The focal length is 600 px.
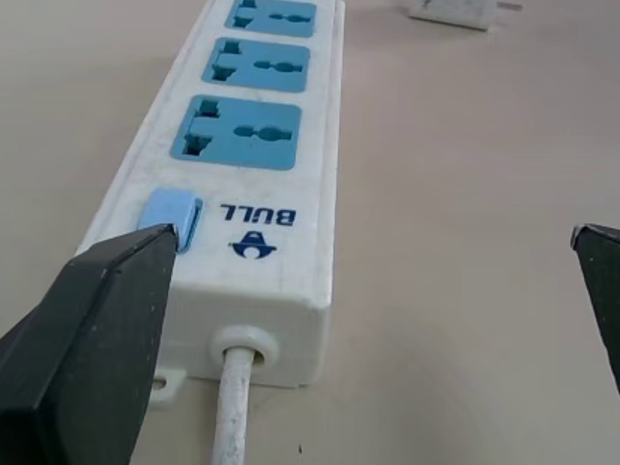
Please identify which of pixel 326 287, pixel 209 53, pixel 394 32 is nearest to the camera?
pixel 326 287

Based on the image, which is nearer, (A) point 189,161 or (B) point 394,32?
(A) point 189,161

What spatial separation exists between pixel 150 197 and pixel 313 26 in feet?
0.354

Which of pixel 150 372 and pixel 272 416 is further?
pixel 272 416

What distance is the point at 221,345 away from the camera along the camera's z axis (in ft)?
0.438

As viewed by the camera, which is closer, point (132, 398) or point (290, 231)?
point (132, 398)

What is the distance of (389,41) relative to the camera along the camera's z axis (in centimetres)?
28.3

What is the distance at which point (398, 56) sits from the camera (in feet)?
0.900

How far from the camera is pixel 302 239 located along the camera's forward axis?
137mm

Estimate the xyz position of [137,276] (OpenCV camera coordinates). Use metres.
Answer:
(-0.024, 0.006, 0.084)

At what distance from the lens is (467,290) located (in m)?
0.173

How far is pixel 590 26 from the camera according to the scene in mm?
321

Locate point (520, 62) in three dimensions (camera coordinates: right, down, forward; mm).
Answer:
(102, -83, 282)

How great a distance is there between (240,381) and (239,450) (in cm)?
1.4

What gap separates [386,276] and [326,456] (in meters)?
0.058

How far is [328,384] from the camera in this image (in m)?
0.148

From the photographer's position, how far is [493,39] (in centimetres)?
29.7

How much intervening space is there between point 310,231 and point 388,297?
0.042 metres

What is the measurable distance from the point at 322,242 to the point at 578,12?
0.280 m

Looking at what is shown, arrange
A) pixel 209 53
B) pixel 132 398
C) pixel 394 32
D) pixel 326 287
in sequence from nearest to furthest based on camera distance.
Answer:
pixel 132 398
pixel 326 287
pixel 209 53
pixel 394 32

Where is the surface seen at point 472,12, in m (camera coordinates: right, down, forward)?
(0.083, -0.113, 0.297)

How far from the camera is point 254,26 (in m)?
0.210
